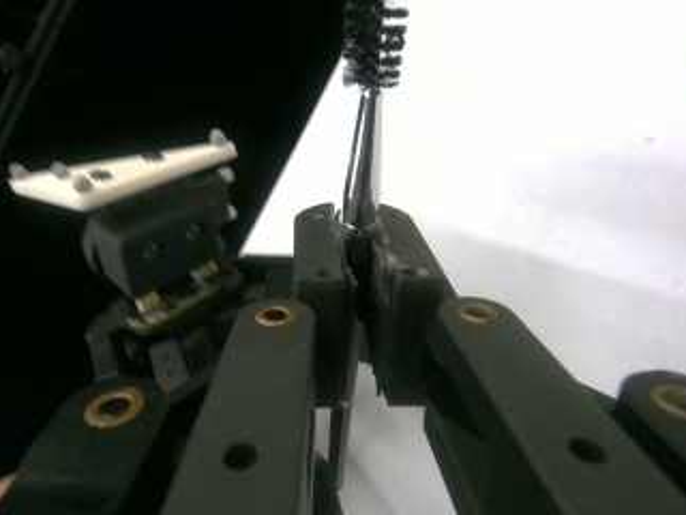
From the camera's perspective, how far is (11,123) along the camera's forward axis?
2.640 ft

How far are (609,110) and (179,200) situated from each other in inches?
7.57

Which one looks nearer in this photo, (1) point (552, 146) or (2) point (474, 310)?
(2) point (474, 310)

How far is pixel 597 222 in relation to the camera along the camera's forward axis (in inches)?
7.76

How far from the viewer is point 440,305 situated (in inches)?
3.40

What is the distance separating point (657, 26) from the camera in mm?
213

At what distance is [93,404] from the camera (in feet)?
0.193

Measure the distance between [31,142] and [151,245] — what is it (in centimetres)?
84.5

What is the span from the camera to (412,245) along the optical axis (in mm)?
101

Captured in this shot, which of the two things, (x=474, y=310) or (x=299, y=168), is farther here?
(x=299, y=168)

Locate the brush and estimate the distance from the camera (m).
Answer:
[365,138], 0.105 m

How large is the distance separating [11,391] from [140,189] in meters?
1.070

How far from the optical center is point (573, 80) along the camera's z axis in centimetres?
23.9

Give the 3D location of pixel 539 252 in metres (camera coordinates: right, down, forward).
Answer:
(0.087, -0.002, 0.214)

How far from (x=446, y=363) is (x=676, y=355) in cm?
12.3

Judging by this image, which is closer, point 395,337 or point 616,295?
point 395,337

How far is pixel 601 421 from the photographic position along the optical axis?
55 mm

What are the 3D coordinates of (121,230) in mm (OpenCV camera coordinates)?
(-81, -10, 165)
